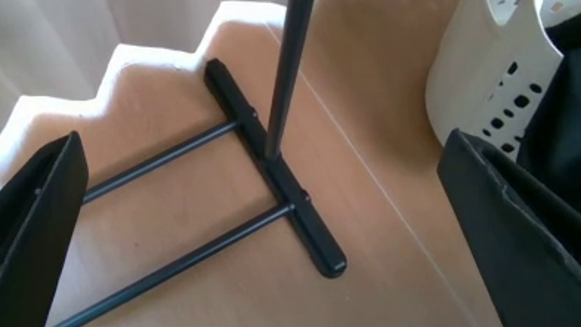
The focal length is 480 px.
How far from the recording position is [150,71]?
0.86 meters

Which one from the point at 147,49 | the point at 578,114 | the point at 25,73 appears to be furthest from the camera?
the point at 147,49

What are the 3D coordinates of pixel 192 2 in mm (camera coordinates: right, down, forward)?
(-152, -251, 738)

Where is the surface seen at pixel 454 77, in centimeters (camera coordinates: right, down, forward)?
(23.1, -12.3, 72.5)

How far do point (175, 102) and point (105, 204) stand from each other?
216mm

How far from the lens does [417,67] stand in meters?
0.91

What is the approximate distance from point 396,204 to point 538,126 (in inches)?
10.58

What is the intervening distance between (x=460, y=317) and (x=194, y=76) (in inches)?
22.91

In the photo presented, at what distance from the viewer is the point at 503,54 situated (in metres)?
0.59

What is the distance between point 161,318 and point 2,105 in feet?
1.37

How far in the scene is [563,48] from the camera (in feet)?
1.77

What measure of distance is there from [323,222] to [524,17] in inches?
14.96

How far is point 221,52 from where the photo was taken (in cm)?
88.1

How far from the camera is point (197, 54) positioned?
0.87m

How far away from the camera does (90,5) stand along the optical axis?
0.68 meters

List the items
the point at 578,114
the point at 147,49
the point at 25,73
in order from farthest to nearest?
the point at 147,49 → the point at 25,73 → the point at 578,114

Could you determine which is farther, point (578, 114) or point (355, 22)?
point (355, 22)

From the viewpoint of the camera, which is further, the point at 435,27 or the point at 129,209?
the point at 435,27

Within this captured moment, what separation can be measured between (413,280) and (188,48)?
1.727 ft

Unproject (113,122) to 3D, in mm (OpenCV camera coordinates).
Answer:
(-310, -73, 814)

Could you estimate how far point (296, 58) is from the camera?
0.51 m

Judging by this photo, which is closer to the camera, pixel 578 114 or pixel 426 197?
pixel 578 114

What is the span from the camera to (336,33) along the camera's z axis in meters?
0.93
